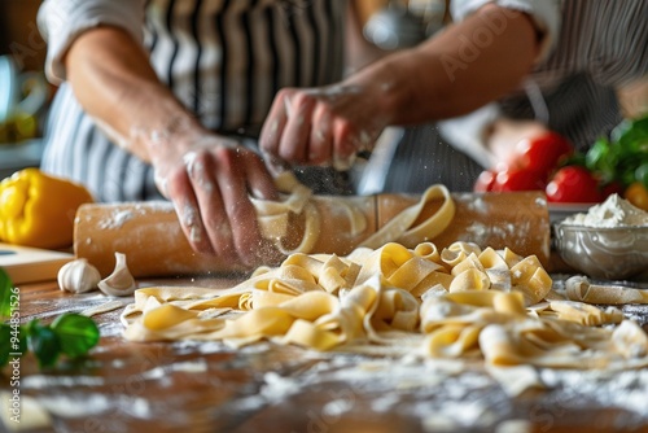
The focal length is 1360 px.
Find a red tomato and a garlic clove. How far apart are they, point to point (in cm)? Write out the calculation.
Red tomato: at (543, 152), depth ≈ 151.0 cm
Garlic clove: at (118, 279), depth ≈ 106.2 cm
Difference in the image plane ≈ 42.1 cm
Depth difference = 151.0 - 106.2 = 44.8 cm
Distance = sqrt(difference in the image plane^2 + depth difference^2) = sqrt(42.1^2 + 44.8^2) = 61.5 cm
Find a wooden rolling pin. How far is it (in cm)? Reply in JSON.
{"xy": [335, 231], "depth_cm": 109.9}
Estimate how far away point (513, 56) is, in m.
1.370
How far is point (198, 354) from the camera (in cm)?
86.6
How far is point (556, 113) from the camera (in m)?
1.791
